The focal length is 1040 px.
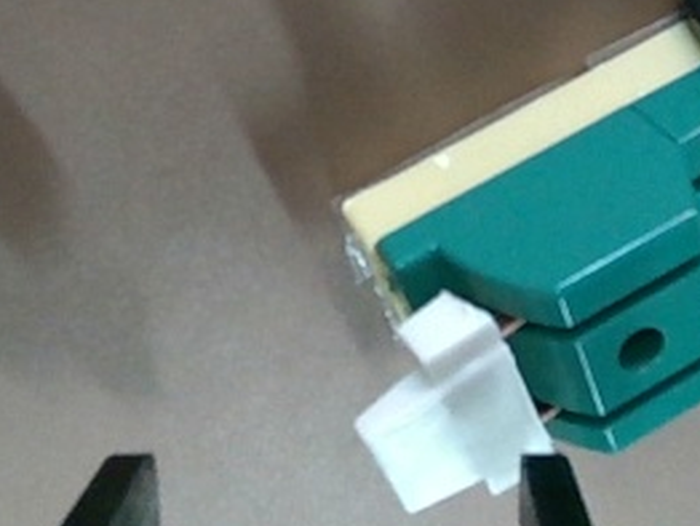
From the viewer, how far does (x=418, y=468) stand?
169 mm

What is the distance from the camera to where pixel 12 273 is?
0.178 m

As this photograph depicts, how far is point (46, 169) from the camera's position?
170 mm

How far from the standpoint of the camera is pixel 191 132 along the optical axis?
0.174 m

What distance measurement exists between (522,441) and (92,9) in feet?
0.321

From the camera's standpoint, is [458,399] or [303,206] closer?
[458,399]

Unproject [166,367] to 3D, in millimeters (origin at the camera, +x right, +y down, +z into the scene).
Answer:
(-34, 19, 198)

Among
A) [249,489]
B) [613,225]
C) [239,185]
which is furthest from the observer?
[249,489]

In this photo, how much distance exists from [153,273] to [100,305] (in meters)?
0.011

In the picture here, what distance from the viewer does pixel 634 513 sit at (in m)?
0.267

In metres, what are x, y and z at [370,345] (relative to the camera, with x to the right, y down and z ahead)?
(0.004, 0.016, 0.211)

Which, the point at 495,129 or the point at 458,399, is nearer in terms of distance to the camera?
the point at 458,399

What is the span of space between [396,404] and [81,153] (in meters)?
0.065

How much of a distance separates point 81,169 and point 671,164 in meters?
0.097

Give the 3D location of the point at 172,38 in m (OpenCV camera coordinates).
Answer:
(-0.029, -0.036, 0.165)

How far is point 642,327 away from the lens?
166mm

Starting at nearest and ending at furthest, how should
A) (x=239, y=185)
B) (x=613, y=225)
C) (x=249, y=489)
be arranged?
(x=613, y=225), (x=239, y=185), (x=249, y=489)

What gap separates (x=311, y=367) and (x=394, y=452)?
0.151 ft

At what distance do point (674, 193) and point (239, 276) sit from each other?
0.259ft

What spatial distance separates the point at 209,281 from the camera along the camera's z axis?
0.627 feet

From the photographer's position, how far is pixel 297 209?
18.9 cm

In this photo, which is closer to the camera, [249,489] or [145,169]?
[145,169]

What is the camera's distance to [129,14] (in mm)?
161
